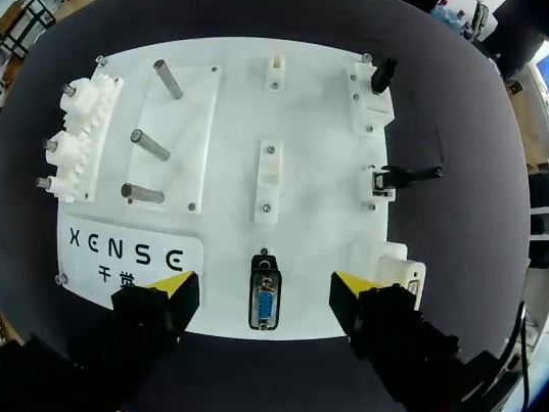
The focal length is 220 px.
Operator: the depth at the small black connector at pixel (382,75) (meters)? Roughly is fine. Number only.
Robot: 0.12
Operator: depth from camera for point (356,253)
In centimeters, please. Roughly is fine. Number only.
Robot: 14
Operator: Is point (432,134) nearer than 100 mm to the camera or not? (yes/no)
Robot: No
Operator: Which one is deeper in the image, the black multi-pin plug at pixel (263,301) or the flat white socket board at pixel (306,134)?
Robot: flat white socket board
